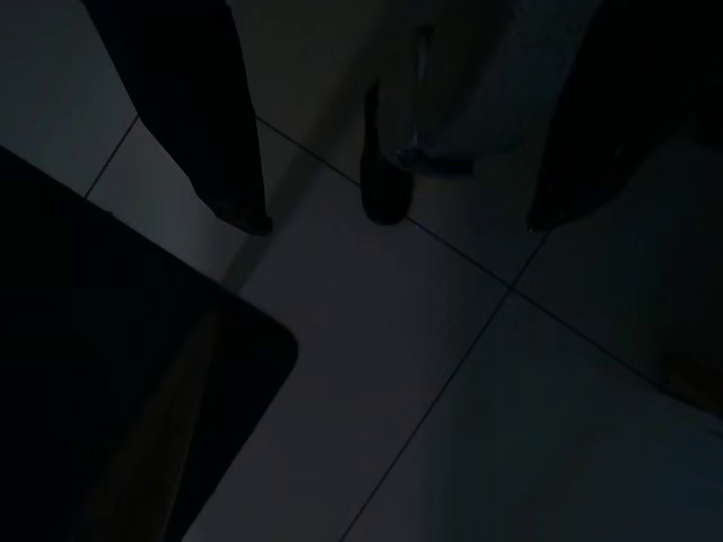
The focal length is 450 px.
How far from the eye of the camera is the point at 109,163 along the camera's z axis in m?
0.623

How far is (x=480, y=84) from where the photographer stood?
0.183 m

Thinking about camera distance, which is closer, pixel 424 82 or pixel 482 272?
pixel 424 82

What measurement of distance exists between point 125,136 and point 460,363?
0.573 meters

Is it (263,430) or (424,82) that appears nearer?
(424,82)

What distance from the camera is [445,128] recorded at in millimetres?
239

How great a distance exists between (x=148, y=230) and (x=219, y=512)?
1.414ft

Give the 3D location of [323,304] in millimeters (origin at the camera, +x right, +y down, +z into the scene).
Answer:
(-55, 35, 640)

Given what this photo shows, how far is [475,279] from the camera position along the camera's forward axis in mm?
641

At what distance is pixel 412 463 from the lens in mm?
667

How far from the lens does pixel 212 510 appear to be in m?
0.671

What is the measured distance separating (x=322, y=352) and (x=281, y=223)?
7.64 inches

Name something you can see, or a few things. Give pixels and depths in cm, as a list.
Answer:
- tiled floor (373, 372): 65.1 cm

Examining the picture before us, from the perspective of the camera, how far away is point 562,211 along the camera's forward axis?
10.0 cm

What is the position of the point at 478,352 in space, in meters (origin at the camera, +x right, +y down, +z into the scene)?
(0.169, 0.106, 0.650)

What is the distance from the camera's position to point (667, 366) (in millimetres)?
652

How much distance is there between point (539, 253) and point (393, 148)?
38.4 centimetres
